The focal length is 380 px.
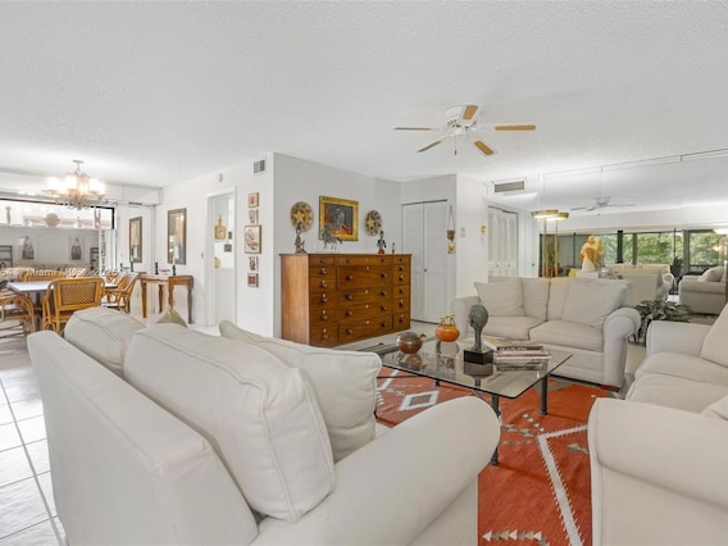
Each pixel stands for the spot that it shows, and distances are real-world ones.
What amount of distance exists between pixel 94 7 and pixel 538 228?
6265 millimetres

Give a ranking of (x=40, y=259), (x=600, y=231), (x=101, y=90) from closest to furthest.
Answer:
1. (x=101, y=90)
2. (x=600, y=231)
3. (x=40, y=259)

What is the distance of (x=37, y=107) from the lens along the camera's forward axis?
10.7 ft

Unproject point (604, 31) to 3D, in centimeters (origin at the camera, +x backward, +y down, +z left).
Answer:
(-215, -135, -134)

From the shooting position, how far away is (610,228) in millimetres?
5871

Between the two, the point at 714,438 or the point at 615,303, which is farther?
the point at 615,303

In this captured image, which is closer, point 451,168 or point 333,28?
point 333,28

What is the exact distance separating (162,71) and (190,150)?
2.01 m

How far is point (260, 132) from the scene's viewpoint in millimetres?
3894

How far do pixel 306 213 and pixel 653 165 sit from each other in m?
4.55

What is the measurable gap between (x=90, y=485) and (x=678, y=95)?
164 inches

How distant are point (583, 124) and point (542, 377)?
2.68 meters

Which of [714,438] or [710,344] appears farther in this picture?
[710,344]

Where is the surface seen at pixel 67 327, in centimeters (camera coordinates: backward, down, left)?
(-159, 22, 122)

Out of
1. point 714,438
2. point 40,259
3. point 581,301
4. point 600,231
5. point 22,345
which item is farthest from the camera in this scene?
point 40,259

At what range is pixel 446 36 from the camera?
2.21 meters

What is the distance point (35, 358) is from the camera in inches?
53.6

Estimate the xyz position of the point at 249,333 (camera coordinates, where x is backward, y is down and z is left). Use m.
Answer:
(-1.24, 0.20, 0.37)

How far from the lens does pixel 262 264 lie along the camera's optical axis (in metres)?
4.87

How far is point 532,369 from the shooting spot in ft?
7.63

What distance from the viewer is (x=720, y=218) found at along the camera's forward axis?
18.8ft

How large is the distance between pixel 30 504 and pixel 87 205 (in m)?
5.14

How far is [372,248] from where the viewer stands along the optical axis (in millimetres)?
6101
